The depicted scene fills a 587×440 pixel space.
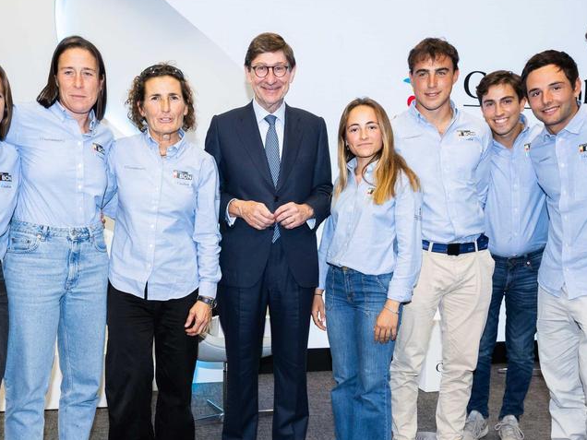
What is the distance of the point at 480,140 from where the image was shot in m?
2.96

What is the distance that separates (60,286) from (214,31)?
2.60 meters

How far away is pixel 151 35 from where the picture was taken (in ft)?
14.3

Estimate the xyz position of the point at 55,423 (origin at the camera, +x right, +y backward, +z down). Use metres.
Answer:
(-1.39, -3.63, 1.19)

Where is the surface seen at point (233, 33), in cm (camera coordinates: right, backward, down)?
(-41, -450, -127)

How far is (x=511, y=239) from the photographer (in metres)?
3.15

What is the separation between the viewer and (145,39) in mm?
4346

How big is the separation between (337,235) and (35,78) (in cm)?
256

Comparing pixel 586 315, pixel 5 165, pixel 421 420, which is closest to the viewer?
pixel 5 165

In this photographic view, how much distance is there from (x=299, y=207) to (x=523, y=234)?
1202mm

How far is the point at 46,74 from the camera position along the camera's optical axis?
4.28 metres

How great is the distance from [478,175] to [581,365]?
37.1 inches

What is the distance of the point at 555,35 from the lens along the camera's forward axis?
517 centimetres

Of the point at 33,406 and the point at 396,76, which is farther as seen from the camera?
the point at 396,76

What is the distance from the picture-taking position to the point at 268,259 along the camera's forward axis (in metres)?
2.69

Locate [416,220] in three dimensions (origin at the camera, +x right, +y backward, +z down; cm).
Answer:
(51, -270, 1)

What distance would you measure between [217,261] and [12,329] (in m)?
0.82

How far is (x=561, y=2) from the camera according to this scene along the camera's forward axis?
5.17 metres

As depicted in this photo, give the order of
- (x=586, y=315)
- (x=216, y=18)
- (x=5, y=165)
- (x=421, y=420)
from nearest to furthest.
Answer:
(x=5, y=165), (x=586, y=315), (x=421, y=420), (x=216, y=18)

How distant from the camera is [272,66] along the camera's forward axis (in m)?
2.67

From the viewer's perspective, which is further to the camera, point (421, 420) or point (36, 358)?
point (421, 420)

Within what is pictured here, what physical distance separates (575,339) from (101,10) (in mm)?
3434

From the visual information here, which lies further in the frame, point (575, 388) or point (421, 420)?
point (421, 420)
